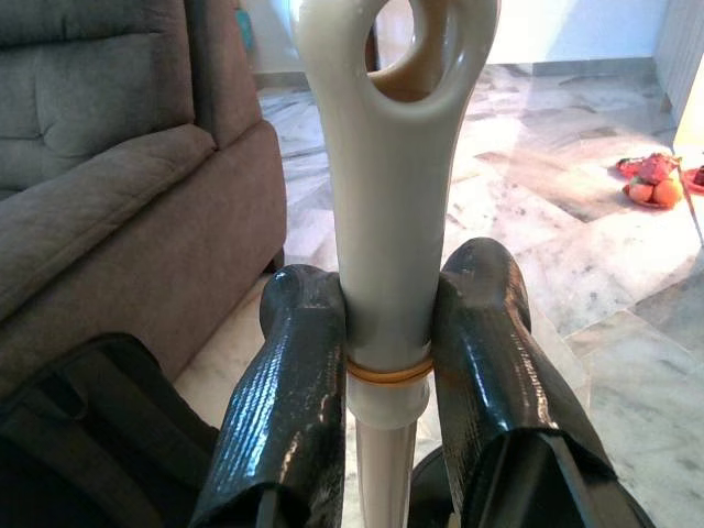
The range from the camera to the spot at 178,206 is 35 inches.
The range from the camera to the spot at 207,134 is 38 inches.
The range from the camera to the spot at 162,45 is 34 inches.
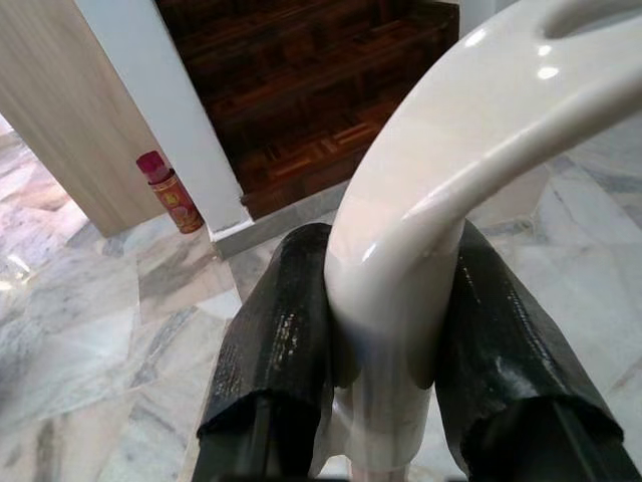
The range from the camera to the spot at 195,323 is 46 inches.
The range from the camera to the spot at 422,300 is 2 inches.
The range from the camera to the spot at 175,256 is 57 inches.
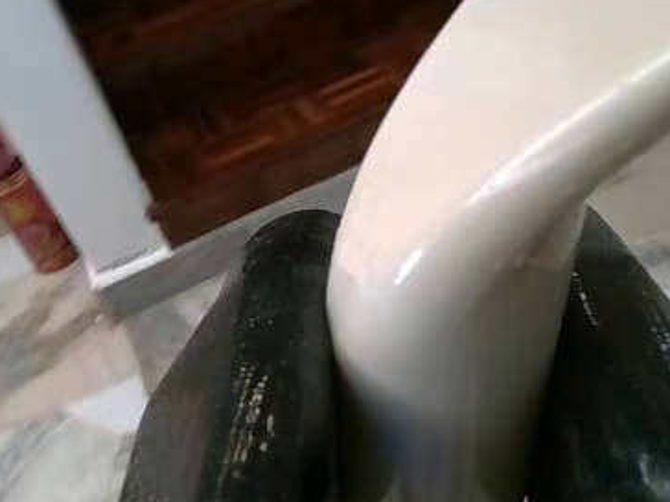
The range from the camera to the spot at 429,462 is 3 inches.
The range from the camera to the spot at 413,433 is 3 inches.
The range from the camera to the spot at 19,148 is 43 inches.
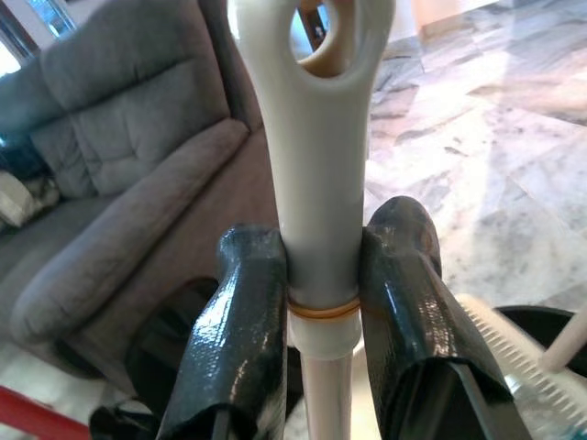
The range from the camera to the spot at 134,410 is 34 inches.
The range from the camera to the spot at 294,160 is 3 inches.
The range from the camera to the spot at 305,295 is 4 inches.
